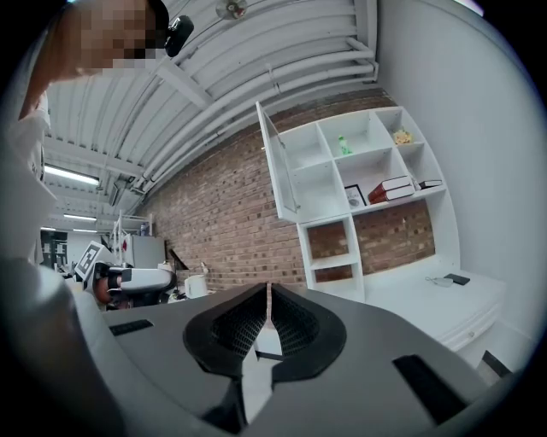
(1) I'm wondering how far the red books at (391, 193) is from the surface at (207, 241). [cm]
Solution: 161.4
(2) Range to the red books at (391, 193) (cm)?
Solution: 50.8
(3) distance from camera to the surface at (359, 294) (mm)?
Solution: 603
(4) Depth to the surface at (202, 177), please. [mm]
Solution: 1505
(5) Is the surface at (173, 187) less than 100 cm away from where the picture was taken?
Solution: no
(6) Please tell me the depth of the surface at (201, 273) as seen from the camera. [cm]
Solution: 135.8
